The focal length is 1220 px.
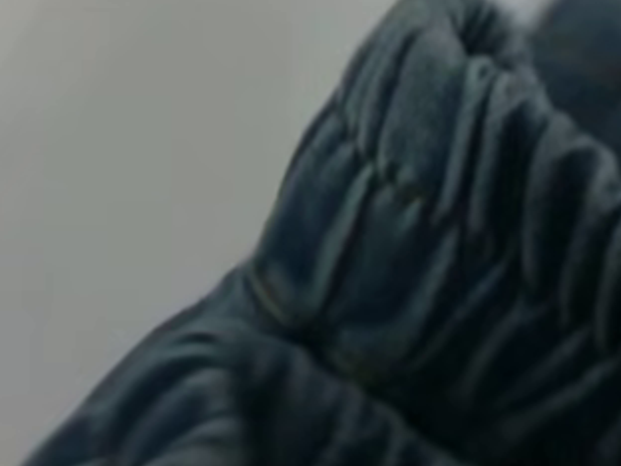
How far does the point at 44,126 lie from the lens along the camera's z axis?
0.880 ft

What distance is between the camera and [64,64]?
27.0 cm

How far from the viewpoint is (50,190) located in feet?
0.867

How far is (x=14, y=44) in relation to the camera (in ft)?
0.900

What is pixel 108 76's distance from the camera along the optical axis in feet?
0.877

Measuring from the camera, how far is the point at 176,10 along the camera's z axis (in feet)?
0.877

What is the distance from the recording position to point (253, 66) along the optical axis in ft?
0.853

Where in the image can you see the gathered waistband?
(518, 269)

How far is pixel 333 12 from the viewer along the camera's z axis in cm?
25.9
